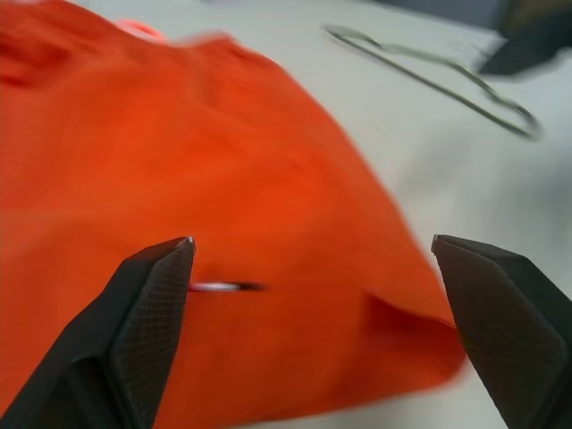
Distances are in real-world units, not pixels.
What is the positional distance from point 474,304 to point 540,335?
0.021 m

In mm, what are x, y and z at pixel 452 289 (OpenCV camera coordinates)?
(44, 19, 94)

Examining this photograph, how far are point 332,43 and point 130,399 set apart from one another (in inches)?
21.14

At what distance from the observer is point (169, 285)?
82 millimetres

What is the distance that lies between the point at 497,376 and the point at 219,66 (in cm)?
34.7

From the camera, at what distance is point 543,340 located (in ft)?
0.198

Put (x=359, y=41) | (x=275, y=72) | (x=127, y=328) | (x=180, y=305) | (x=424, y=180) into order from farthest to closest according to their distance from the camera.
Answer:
1. (x=359, y=41)
2. (x=275, y=72)
3. (x=424, y=180)
4. (x=180, y=305)
5. (x=127, y=328)

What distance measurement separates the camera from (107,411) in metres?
0.060

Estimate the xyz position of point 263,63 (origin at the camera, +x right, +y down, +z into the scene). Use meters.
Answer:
(-0.025, -0.164, 0.374)

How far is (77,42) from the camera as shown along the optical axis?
309mm

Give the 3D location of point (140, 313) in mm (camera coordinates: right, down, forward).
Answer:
(-27, 18, 66)

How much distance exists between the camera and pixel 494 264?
7.4cm

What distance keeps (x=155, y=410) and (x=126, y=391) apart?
1.4cm

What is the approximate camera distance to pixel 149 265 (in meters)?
0.074

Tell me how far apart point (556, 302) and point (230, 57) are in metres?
0.371

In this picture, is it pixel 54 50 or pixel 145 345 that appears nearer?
pixel 145 345

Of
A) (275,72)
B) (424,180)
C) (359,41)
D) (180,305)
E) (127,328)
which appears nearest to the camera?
(127,328)

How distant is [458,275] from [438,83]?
399 millimetres

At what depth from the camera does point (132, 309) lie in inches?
2.51

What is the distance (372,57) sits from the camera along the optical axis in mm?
476

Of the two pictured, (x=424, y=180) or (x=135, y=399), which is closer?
(x=135, y=399)

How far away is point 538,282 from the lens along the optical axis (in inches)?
2.67

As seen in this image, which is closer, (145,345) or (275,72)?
(145,345)
